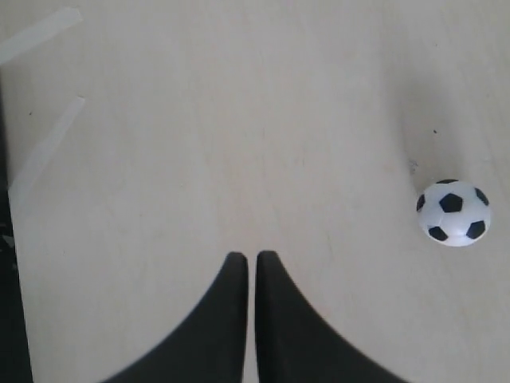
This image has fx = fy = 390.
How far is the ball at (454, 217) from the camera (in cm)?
19.2
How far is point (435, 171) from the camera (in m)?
0.229
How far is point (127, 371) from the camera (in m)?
0.061
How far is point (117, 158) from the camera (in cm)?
30.4
